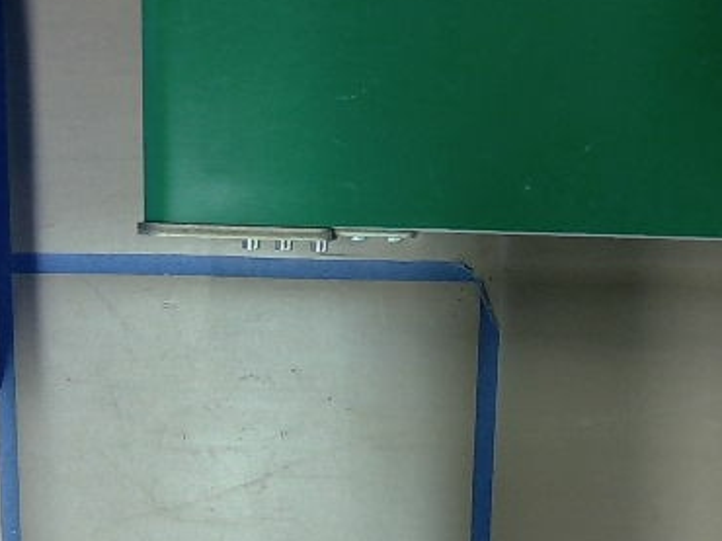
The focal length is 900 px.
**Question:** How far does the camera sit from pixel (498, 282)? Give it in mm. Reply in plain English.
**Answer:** Measured from the camera, pixel (498, 282) is 439 mm away.

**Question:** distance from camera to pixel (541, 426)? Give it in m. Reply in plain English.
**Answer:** The depth of pixel (541, 426) is 0.443 m.

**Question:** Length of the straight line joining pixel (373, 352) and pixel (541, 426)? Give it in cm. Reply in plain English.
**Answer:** Measured point to point, pixel (373, 352) and pixel (541, 426) are 9.1 cm apart.

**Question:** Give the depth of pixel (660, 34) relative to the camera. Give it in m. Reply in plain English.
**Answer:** The z-distance from the camera to pixel (660, 34) is 0.361 m.

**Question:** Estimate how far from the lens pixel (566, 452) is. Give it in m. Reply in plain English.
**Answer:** Seen from the camera, pixel (566, 452) lies at a depth of 0.443 m.

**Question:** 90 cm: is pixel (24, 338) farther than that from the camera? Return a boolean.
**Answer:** False

